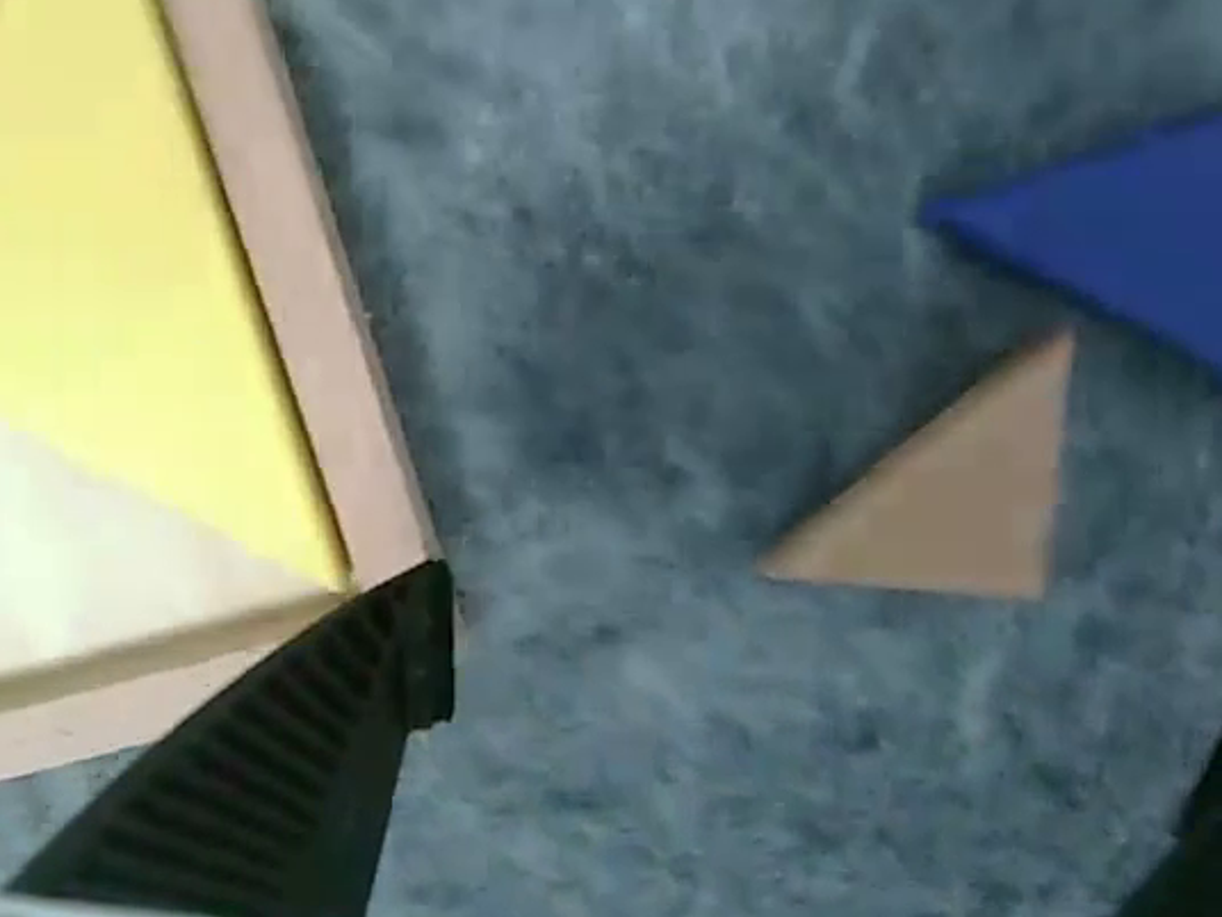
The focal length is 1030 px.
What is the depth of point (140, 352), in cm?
12.7
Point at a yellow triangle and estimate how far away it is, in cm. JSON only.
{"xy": [58, 272], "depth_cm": 12.5}
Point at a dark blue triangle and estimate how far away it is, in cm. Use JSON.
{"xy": [1127, 226], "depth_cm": 12.5}
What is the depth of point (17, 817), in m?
0.15
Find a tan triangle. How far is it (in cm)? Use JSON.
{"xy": [949, 512], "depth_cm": 13.3}
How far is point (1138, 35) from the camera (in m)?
0.13
